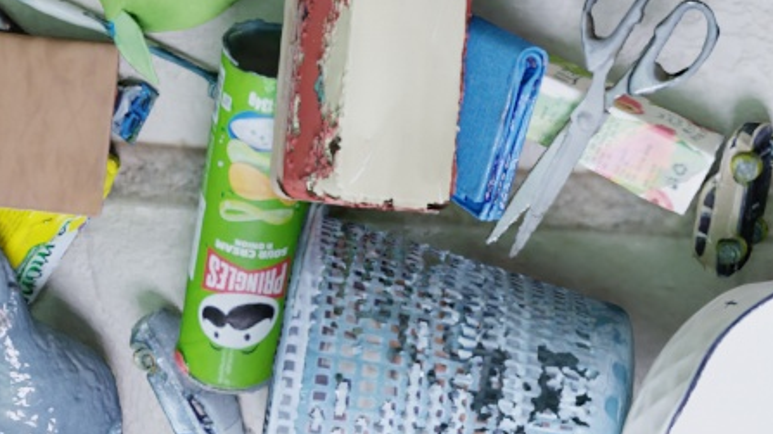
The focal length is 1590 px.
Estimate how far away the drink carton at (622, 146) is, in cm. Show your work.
Edges: (534, 109), (711, 167)
Actual span parallel to the image plane ≈ 10.7 cm
Apparent span = √((711 - 534)² + (167 - 109)²) = 186 px
Distance = focal length × actual span / apparent span = 1590 × 10.7 / 186 = 91.5 cm
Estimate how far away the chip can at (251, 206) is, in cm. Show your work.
Edges: (279, 26), (225, 391)
Actual span parallel to the image plane ≈ 22.8 cm
Apparent span = √((279 - 225)² + (391 - 26)²) = 369 px
Distance = focal length × actual span / apparent span = 1590 × 22.8 / 369 = 98.2 cm
